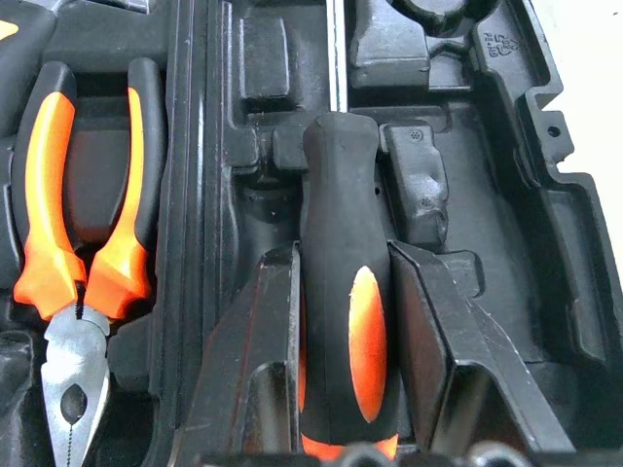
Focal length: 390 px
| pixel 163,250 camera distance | 122 millimeters |
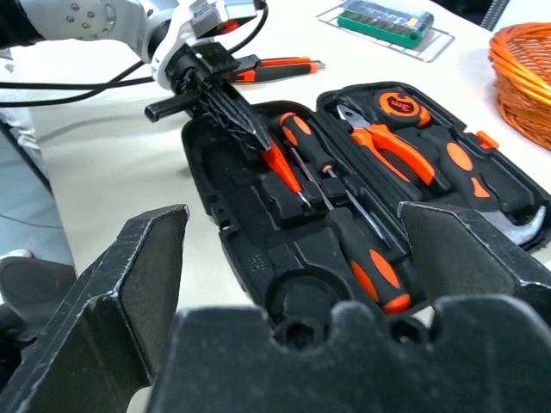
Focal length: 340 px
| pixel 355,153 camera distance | 314 millimeters |
